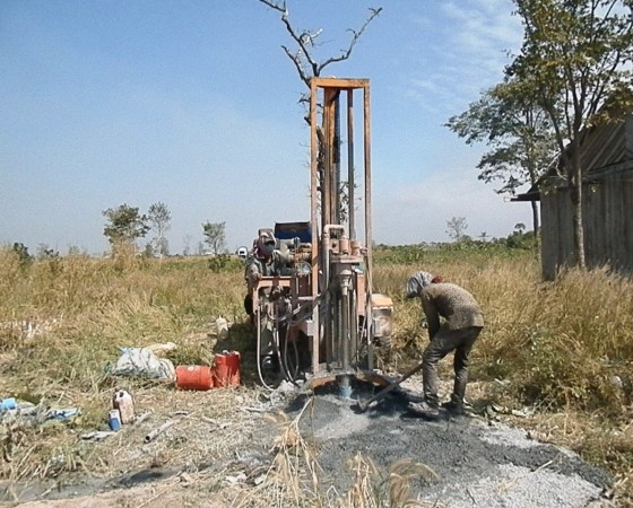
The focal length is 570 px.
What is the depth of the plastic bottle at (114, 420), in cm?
523.8
